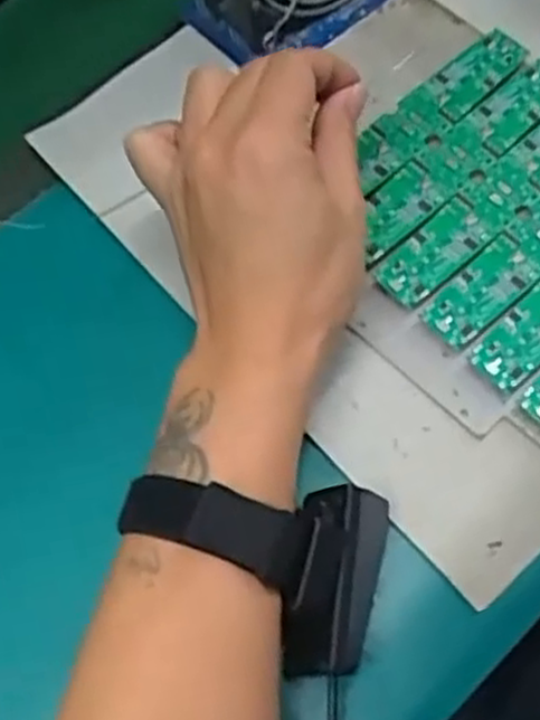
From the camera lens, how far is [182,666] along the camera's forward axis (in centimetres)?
28.1

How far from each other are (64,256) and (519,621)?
25.9cm

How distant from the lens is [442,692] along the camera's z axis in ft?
1.081

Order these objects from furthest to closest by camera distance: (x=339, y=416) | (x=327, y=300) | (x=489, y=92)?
(x=489, y=92) → (x=339, y=416) → (x=327, y=300)

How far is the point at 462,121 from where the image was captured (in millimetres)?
426

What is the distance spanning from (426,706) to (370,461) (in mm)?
101

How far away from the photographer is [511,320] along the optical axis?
379mm

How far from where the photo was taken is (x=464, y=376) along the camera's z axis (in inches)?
14.75

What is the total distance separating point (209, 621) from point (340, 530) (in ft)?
0.202

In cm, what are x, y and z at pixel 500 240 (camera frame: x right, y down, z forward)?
(10.7, -5.5, 39.7)

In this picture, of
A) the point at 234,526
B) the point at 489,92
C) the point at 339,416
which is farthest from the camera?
the point at 489,92

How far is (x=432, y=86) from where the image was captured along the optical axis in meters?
0.436

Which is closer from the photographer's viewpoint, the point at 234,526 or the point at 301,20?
the point at 234,526

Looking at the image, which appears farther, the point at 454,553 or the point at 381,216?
the point at 381,216

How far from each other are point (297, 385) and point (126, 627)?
10.6cm

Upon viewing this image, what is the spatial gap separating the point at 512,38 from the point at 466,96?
47 mm

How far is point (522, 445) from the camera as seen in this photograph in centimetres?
36.3

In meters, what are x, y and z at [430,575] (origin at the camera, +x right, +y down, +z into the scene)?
(0.066, 0.088, 0.348)

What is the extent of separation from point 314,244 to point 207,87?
0.087 metres

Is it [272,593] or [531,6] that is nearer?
[272,593]

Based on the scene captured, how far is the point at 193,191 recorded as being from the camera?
0.336m

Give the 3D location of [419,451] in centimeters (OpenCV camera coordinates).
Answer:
(6.5, 3.9, 37.0)

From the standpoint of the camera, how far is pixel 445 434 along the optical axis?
0.370 meters
